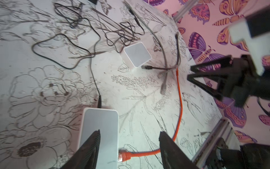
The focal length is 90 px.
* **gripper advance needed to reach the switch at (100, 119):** 6.8 cm
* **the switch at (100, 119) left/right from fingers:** 5.2 cm to the left
